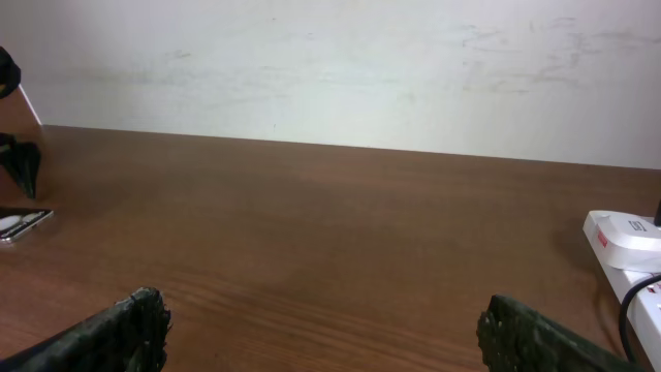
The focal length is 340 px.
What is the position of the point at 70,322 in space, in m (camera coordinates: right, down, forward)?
(-0.241, 0.129, 0.312)

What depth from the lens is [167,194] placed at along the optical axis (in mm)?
521

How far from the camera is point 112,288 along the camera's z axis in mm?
348

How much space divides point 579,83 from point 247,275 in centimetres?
53.9

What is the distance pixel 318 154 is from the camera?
0.626 meters

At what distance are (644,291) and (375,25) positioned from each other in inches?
18.66

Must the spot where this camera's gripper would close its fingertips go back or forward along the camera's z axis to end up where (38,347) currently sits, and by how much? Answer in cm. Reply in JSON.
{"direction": "back", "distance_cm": 3.4}

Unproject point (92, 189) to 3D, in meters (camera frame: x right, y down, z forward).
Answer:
(-0.391, 0.008, 0.552)

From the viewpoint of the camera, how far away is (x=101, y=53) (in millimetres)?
731

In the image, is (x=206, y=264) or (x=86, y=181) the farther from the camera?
(x=86, y=181)

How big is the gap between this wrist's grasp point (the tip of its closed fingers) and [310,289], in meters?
0.248

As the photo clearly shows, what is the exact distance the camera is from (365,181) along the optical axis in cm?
52.6

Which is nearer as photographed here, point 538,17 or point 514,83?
point 538,17

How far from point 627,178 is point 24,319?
0.764m

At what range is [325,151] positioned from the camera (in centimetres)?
63.3

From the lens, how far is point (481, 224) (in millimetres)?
410

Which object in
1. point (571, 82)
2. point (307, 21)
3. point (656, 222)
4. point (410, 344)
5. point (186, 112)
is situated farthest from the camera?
point (186, 112)

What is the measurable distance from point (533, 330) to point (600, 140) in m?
0.591

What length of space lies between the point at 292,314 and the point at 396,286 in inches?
4.10

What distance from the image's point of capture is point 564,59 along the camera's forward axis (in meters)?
0.484

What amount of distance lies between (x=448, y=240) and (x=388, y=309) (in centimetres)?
12.7

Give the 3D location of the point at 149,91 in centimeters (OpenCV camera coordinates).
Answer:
(-39.5, -20.7, 73.8)

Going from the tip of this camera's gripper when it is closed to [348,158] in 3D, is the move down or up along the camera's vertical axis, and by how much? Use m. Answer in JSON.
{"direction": "up", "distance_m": 0.082}

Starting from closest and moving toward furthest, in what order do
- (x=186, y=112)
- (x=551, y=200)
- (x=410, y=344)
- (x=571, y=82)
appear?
1. (x=410, y=344)
2. (x=551, y=200)
3. (x=571, y=82)
4. (x=186, y=112)

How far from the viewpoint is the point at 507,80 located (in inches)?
20.39

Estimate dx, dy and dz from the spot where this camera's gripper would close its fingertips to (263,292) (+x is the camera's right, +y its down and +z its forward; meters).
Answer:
(-0.063, 0.072, 0.237)

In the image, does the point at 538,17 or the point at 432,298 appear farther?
the point at 538,17
